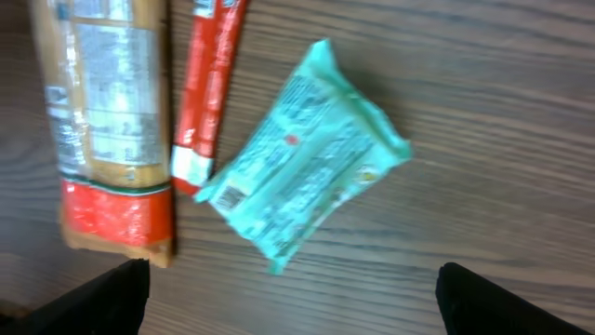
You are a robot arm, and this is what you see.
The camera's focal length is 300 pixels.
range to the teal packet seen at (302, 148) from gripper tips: 8.3 centimetres
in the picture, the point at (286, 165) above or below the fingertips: above
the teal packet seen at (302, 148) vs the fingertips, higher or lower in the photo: higher
